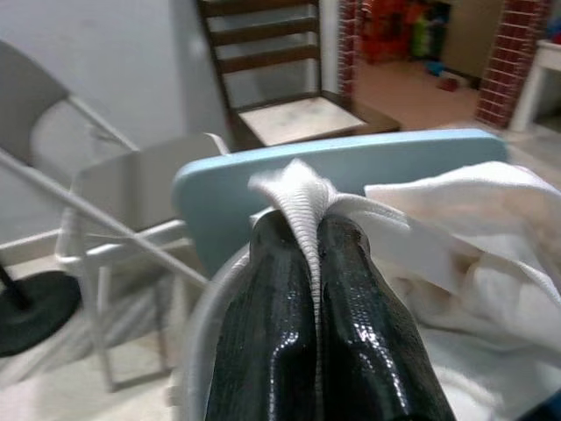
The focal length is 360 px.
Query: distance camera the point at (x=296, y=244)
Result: about 76mm
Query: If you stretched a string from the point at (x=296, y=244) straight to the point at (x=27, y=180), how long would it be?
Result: about 592mm
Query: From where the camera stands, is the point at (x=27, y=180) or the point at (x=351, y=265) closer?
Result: the point at (x=351, y=265)
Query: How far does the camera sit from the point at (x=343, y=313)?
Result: about 61mm
